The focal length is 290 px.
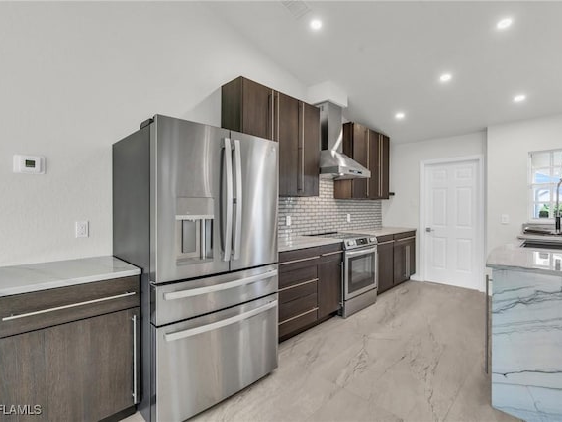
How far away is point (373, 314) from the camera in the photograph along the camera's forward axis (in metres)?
3.62

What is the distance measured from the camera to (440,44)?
9.88 feet

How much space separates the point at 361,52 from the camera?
131 inches

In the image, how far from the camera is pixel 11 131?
1953 mm

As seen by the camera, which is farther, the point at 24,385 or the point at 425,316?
the point at 425,316

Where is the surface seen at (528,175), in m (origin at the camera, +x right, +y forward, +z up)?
(3.57, 4.02, 0.51)

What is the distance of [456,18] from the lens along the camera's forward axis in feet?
8.83

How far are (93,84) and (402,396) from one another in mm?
3282

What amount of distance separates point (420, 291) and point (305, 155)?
9.68ft

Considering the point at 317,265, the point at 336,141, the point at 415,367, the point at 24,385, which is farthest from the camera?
the point at 336,141

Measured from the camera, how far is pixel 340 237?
12.3ft

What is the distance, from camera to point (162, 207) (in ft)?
5.66

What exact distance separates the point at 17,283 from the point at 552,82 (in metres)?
5.21

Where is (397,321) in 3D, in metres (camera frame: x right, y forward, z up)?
(1.39, 3.39, -1.31)

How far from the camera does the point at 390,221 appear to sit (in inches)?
221

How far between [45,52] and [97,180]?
93 centimetres

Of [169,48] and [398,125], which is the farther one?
[398,125]

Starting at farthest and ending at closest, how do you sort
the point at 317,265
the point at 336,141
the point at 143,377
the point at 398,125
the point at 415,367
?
1. the point at 398,125
2. the point at 336,141
3. the point at 317,265
4. the point at 415,367
5. the point at 143,377

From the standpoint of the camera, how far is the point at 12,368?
1479 mm

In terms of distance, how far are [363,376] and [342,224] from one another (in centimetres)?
265

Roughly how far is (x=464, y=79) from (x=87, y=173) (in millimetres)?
4174

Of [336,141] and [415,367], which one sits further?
[336,141]

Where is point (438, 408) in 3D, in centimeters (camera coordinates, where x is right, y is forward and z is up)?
(107, 192, -134)
